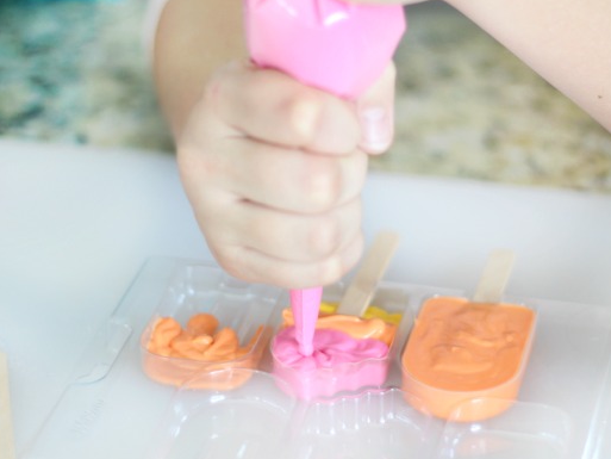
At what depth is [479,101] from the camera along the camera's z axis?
1.01 m

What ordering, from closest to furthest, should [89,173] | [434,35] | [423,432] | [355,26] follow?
[355,26] → [423,432] → [89,173] → [434,35]

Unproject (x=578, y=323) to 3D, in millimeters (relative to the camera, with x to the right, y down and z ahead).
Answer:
(147, 51, 609)

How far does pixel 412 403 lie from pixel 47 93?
60cm

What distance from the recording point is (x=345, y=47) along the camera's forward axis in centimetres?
43

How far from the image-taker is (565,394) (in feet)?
1.84

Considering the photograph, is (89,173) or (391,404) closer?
(391,404)

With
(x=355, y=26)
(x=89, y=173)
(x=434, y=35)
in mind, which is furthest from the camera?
(x=434, y=35)

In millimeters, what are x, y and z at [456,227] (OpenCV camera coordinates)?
(95, -2, 714)

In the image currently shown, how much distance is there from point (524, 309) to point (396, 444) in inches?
4.7

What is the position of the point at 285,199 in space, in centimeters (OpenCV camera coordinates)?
(-1, -1, 50)

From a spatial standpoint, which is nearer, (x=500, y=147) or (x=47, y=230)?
(x=47, y=230)

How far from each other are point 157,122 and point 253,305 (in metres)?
0.36

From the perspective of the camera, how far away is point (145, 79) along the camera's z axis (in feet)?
3.48

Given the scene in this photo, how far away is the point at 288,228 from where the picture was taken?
0.52m

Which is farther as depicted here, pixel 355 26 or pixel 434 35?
pixel 434 35

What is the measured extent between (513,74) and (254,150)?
0.60 metres

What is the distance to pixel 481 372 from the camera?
21.8 inches

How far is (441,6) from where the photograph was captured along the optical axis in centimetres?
116

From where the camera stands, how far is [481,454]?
20.5 inches

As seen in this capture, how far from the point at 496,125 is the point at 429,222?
0.28m

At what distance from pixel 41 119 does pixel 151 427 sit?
0.50 meters

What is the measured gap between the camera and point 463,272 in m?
0.67
